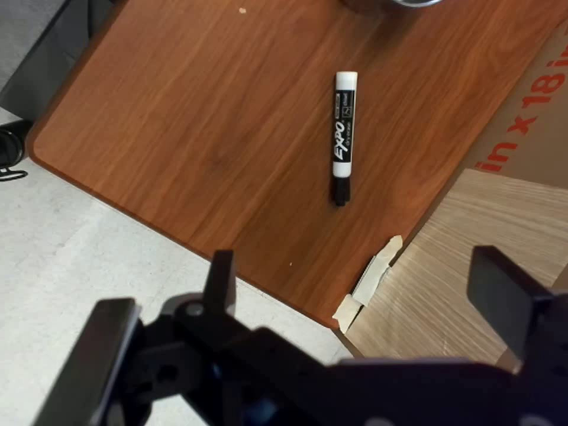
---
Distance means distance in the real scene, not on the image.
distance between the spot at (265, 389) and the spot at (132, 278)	1089 mm
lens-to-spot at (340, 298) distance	440 mm
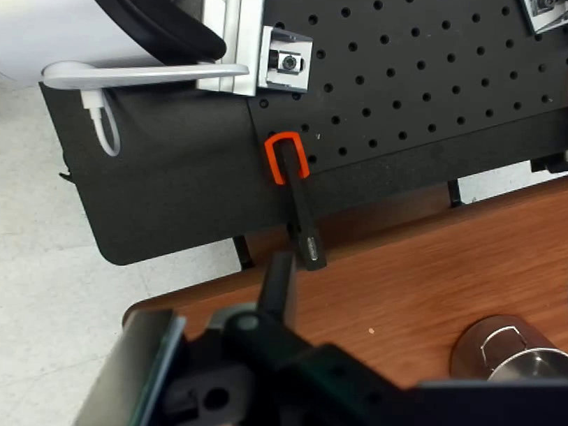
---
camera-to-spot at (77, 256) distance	1134 mm
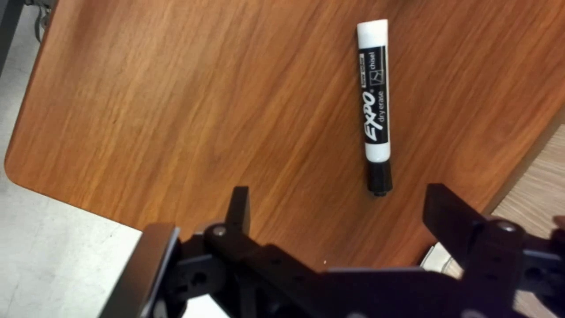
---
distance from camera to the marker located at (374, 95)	214 mm
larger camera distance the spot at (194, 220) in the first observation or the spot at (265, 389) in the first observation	The spot at (194, 220) in the first observation
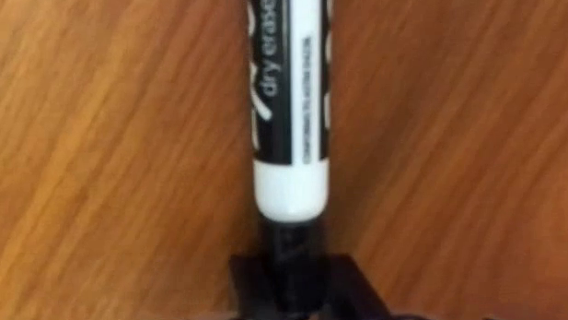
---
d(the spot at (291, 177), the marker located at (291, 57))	26 mm
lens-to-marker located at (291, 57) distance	143 mm
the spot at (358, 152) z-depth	170 mm
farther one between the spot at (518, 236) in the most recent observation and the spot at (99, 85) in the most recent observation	The spot at (518, 236) in the most recent observation
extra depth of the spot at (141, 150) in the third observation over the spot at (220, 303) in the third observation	115 mm
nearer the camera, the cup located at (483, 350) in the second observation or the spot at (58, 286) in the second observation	The cup located at (483, 350) in the second observation
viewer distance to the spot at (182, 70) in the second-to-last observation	210 mm
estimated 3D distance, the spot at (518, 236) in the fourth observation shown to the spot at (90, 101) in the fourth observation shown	114 mm
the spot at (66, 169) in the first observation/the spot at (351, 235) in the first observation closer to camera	The spot at (66, 169) in the first observation
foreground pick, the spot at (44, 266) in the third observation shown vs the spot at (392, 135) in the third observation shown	The spot at (392, 135) in the third observation shown
